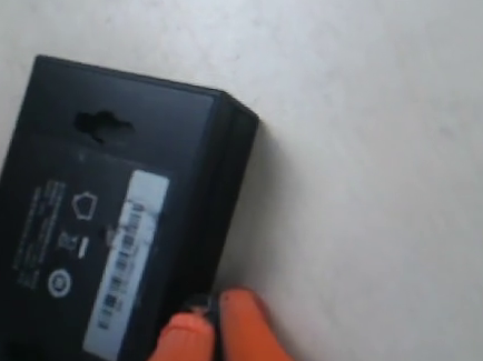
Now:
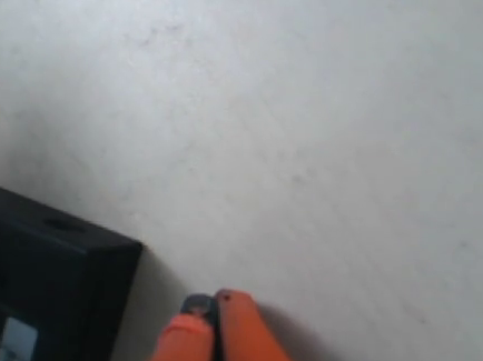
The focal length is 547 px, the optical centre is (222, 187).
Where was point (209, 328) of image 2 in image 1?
on the gripper
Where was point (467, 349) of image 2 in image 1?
out of view
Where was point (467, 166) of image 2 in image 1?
out of view
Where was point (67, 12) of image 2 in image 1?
out of view
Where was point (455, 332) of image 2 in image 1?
out of view
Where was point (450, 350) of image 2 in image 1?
out of view
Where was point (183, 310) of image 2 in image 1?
on the gripper
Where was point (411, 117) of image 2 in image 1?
out of view
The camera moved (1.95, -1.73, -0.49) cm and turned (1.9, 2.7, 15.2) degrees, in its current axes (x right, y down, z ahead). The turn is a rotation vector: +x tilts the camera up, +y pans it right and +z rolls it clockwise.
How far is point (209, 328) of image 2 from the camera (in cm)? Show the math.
Match in image 1: it moves with the camera, so can't triangulate
Depth ≈ 9.8 cm
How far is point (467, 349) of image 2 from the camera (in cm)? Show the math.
Match in image 1: out of view, so can't triangulate
Depth ≈ 10.6 cm
